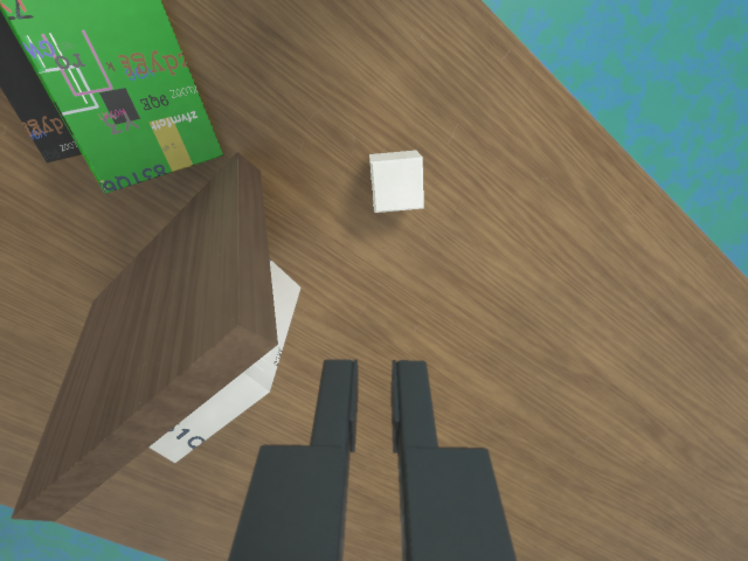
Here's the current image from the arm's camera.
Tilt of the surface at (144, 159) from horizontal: 44 degrees
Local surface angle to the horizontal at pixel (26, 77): 0 degrees
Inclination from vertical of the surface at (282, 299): 0 degrees
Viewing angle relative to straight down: 27 degrees
